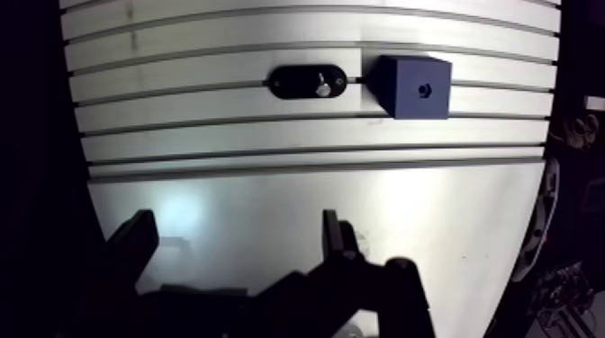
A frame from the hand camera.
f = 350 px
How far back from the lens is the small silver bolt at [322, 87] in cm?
Around 41.6 cm.
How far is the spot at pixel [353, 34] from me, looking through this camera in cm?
It's roughly 42.9 cm from the lens.
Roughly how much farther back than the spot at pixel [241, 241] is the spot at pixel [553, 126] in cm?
Close to 95.2 cm.
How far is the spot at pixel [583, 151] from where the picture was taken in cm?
Estimated at 159.3 cm.
